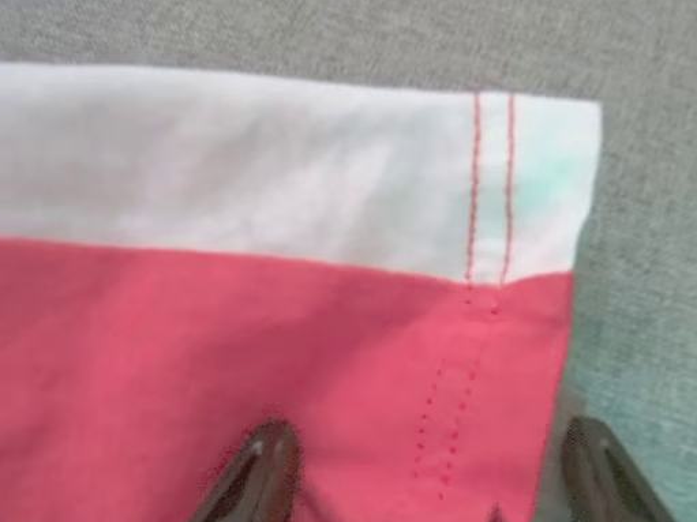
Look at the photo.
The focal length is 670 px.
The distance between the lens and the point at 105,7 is 18.4 cm.
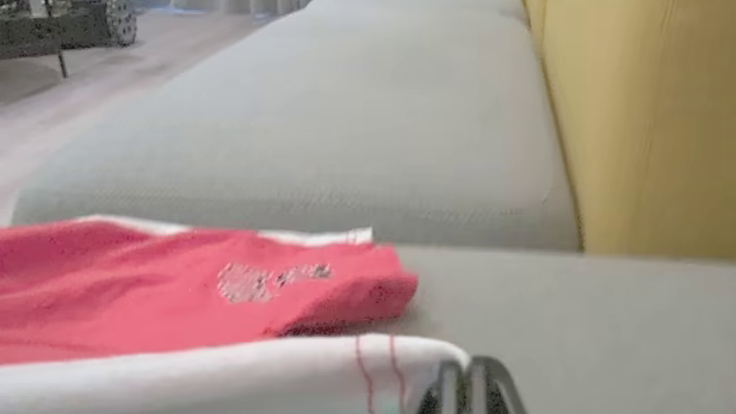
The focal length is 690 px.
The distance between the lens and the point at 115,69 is 277.6 cm.
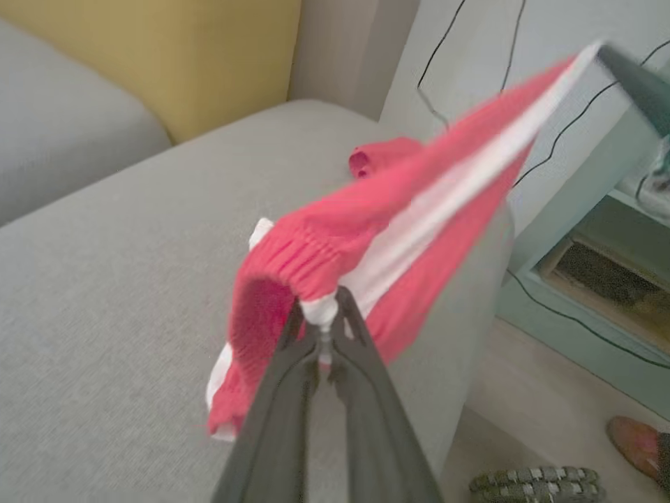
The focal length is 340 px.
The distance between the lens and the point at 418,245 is 12.9 cm.
